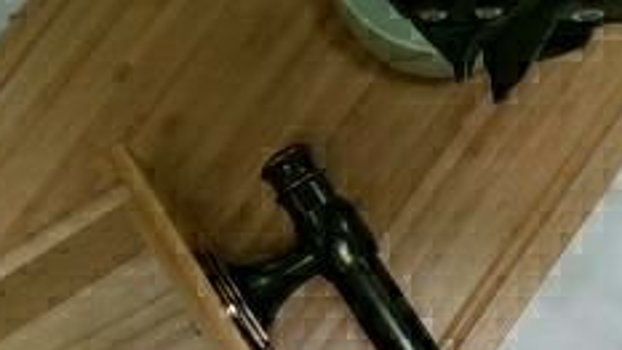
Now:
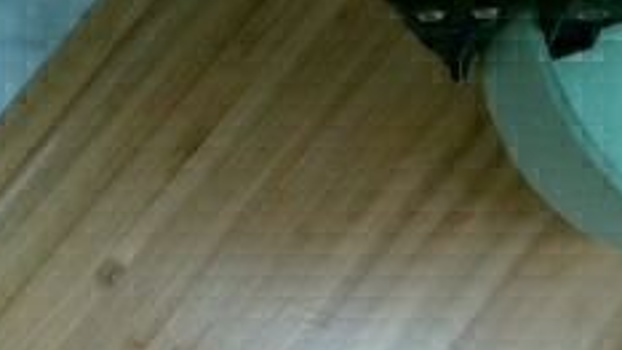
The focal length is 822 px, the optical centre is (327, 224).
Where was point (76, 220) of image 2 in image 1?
[99, 39]
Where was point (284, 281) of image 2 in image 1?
[236, 73]
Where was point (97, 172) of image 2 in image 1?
[111, 8]
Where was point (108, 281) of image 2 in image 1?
[121, 77]
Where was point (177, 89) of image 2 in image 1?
out of view
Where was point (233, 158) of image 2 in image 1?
out of view
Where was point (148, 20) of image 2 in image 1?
out of view
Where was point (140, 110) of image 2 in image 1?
out of view
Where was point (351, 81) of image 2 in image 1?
out of view
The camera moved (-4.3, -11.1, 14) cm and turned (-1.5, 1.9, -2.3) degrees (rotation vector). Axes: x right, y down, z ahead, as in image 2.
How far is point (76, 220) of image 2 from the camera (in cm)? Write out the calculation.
Same point in image 1: (99, 39)
Lens distortion: small
With the camera's turn undone = (99, 39) rotated by (1.5, -1.9, 2.3) degrees = (76, 5)
Disparity in y = 5 - 220 = -215 px
Pixels from centre = 5 - 224 = -219 px
Depth = (focal length × move down - pixels from centre × move ahead) / disparity = (822 × (-11.1) - (-219) × 14) / (-215) = (-9124.2 - (-3066)) / (-215) = -6058.2 / (-215) = 28.2 cm
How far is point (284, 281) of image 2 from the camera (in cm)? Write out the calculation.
Same point in image 1: (236, 73)
Lens distortion: small
With the camera's turn undone = (236, 73) rotated by (1.5, -1.9, 2.3) degrees = (214, 46)
Disparity in y = 46 - 281 = -235 px
Pixels from centre = 46 - 224 = -178 px
Depth = (focal length × move down - pixels from centre × move ahead) / disparity = (822 × (-11.1) - (-178) × 14) / (-235) = (-9124.2 - (-2492)) / (-235) = -6632.2 / (-235) = 28.2 cm
